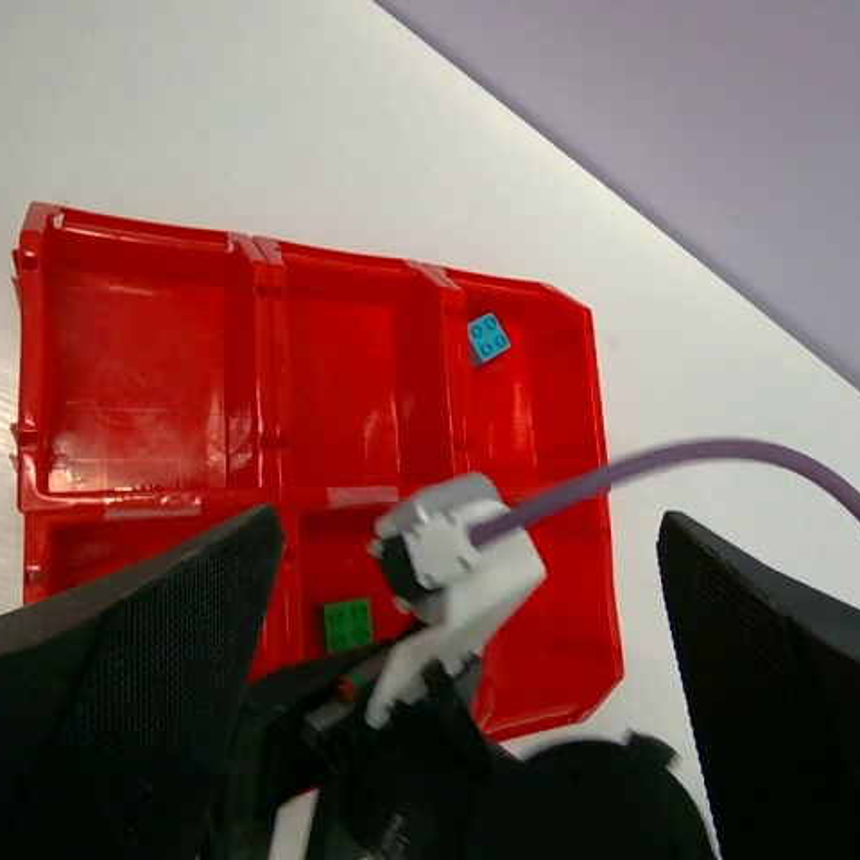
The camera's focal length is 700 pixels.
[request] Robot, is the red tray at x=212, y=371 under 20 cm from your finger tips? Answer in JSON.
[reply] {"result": false}
